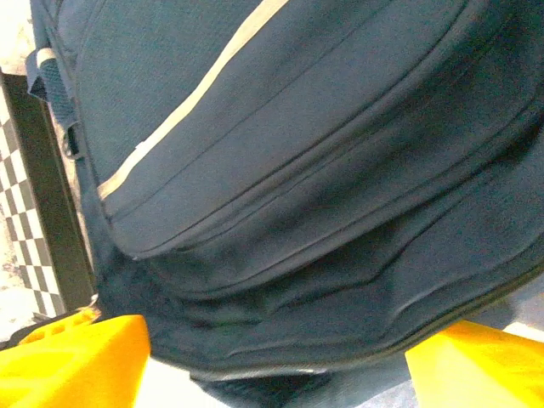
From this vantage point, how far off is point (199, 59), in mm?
The depth is 124 mm.
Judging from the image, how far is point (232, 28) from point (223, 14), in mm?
About 6 mm.
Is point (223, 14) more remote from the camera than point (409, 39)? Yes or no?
yes
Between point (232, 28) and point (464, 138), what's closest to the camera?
Point (464, 138) is closer.
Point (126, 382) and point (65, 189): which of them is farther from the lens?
Point (65, 189) is farther.
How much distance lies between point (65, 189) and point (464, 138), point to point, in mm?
That's roughly 486 mm.
